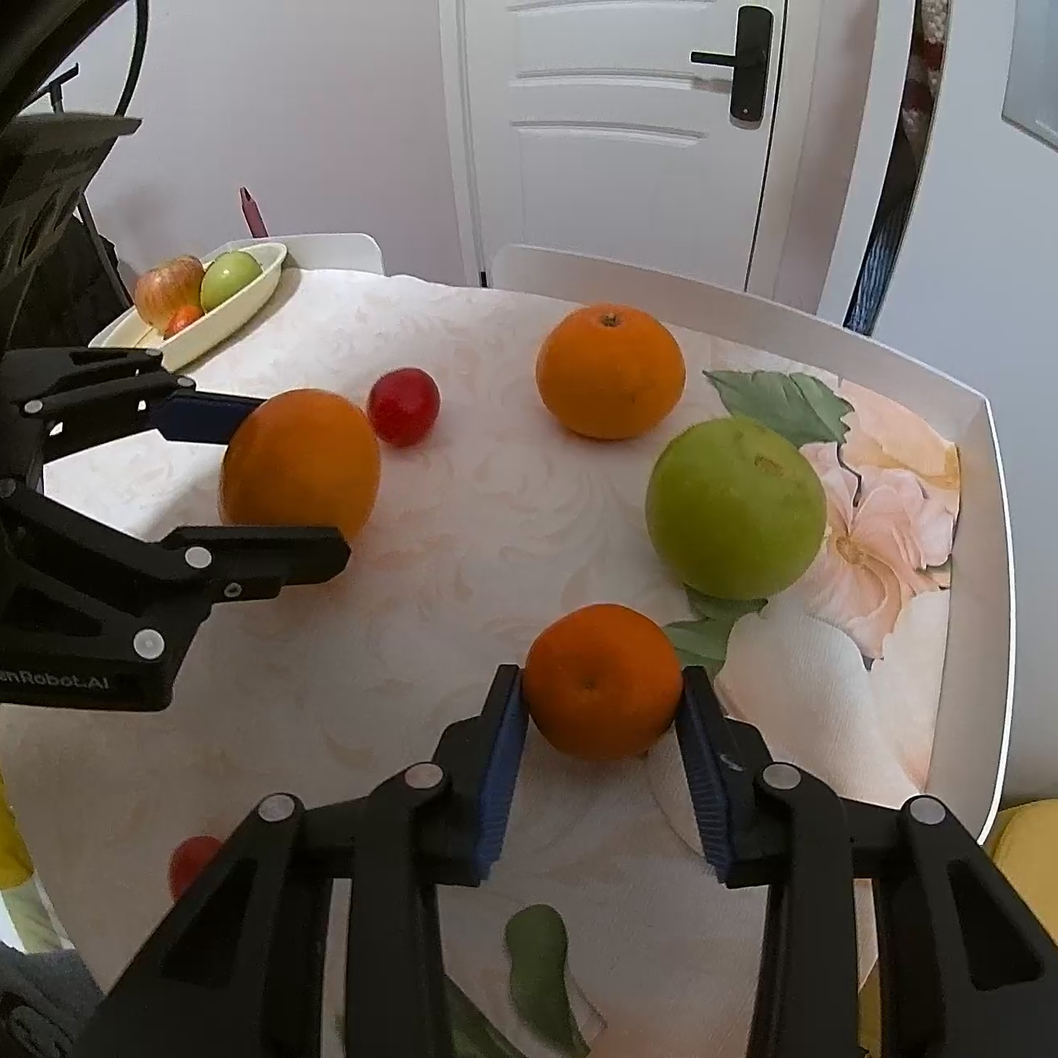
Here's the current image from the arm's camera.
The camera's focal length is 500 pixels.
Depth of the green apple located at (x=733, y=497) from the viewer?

~12.1 cm

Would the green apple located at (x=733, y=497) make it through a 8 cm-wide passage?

Yes

